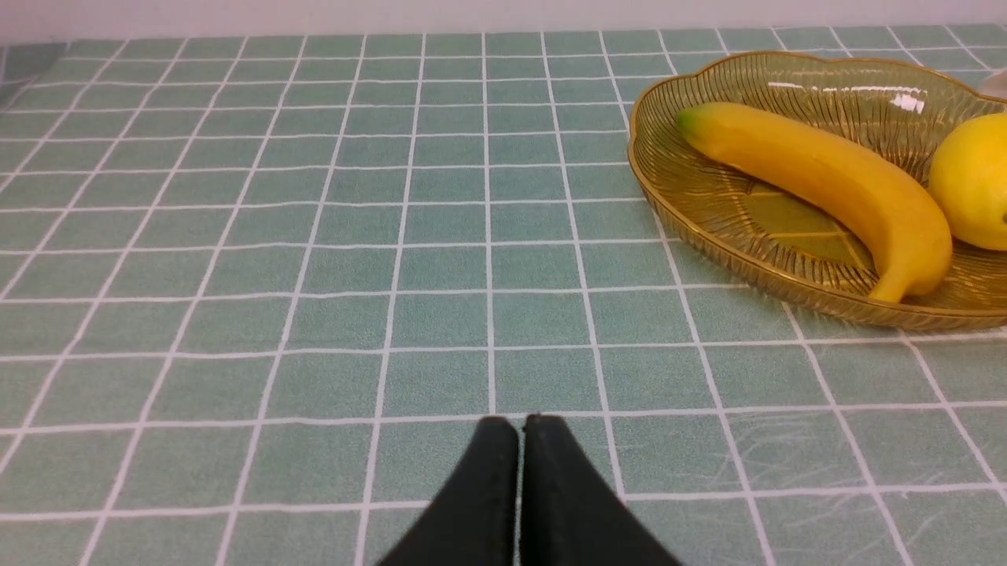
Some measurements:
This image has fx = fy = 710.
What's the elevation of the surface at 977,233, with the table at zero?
about 16 millimeters
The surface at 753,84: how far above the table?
about 26 millimeters
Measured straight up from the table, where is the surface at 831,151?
about 30 millimeters
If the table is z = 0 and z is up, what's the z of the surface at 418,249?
about 0 millimeters
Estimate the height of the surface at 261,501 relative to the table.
about 0 millimeters
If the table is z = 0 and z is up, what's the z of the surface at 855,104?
about 18 millimeters
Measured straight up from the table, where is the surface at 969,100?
about 31 millimeters
